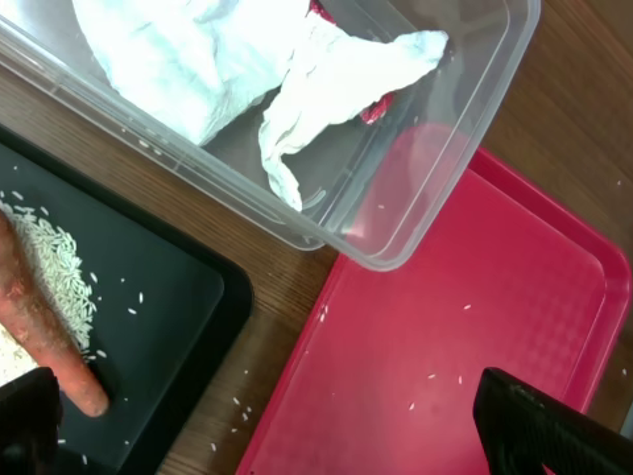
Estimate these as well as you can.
**How far should the hand move laterally to line up with the black tray at column 166, row 343 in cm? No need to be exact. Return JSON. Use signs: + is right.**
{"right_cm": -7}

**Looking down the gripper's axis, how far ahead of the tips is the red tray at column 505, row 297 in cm? No need to be exact. Return JSON.**
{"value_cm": 24}

**The red tray at column 505, row 297, left of the hand or right of it? Return JSON.**
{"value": "right"}

